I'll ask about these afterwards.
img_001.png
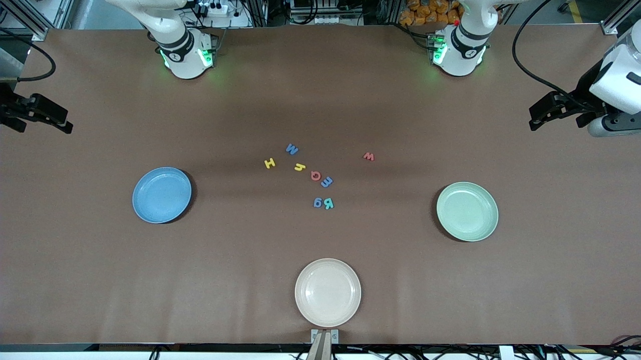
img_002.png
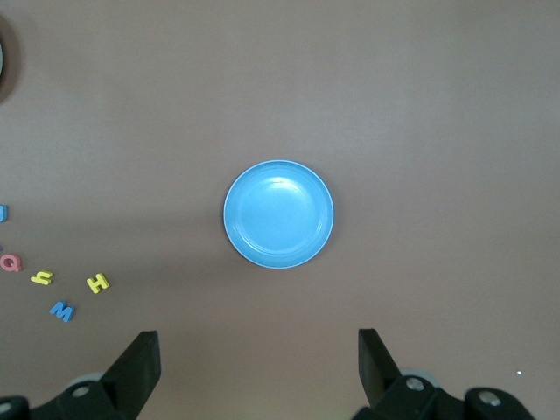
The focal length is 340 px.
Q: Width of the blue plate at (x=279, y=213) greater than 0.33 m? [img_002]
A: no
